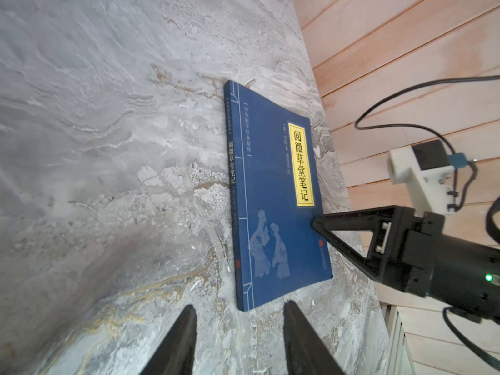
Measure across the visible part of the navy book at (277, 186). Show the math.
Actual span ~ 18.1 cm
Edge pixels: (272, 102), (284, 294)
Span in pixels = sqrt((284 - 272)**2 + (294 - 102)**2) = 192 px
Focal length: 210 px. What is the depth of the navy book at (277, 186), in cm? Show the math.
Depth = focal length * actual span / span in pixels = 210 * 18.1 / 192 = 19.8 cm
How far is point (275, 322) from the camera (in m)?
0.196
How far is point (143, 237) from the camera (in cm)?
12.7
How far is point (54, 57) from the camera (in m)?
0.109
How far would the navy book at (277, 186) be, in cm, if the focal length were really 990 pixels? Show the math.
Depth = focal length * actual span / span in pixels = 990 * 18.1 / 192 = 93.3 cm
